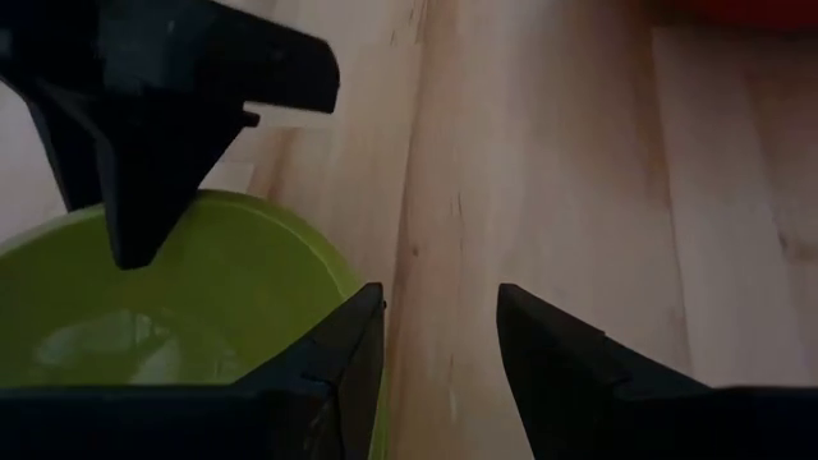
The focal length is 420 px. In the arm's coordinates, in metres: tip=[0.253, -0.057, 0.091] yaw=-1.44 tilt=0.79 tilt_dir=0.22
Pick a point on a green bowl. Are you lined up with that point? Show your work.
Green bowl: pixel (180, 321)
Spot straight below the gripper: (454, 360)
Offset right in the picture ≈ -0.127 m
Offset up in the picture ≈ 0.016 m
Picture right, in the arm's axes = (cos(yaw), sin(yaw)) = (cos(-1.44), sin(-1.44)) = (0.130, -0.991)
Picture up, in the arm's axes = (-sin(yaw), cos(yaw)) = (0.991, 0.130)
Move = offset right * picture right + offset up * picture up = -0.127 * (0.130, -0.991) + 0.016 * (0.991, 0.130) = (-0.001, 0.128) m
New position = tip + move = (0.253, -0.057) + (-0.001, 0.128) = (0.252, 0.071) m
Distance to move = sqrt((-0.001)^2 + 0.128^2) = 0.128 m
Lined up (within 0.02 m)? 0.128 >= 0.02, so no
